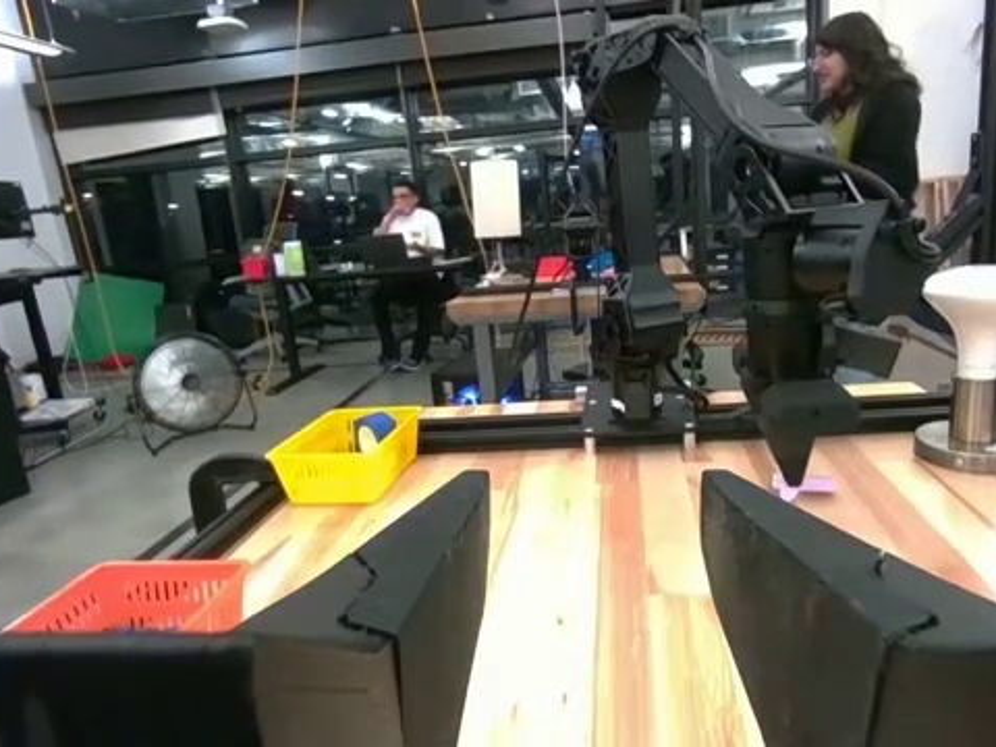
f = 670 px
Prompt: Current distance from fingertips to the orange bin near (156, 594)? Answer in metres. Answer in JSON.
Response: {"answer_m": 0.439}

